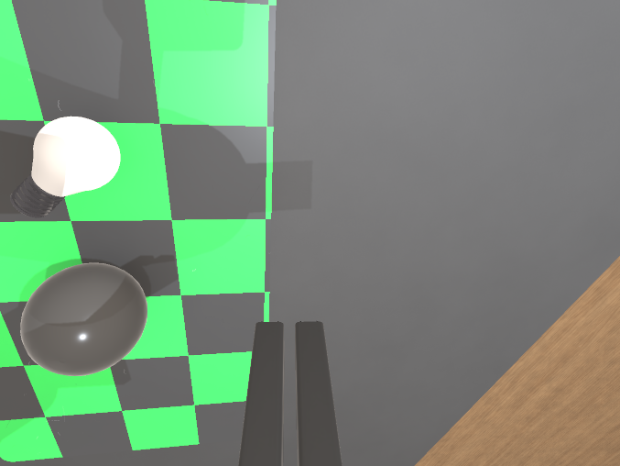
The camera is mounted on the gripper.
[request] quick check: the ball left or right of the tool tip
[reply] left
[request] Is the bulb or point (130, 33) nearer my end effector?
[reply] bulb
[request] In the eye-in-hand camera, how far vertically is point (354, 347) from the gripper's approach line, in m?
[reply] down: 0.129
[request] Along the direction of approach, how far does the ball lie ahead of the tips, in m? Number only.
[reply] 0.048
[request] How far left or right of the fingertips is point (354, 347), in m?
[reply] right: 0.050
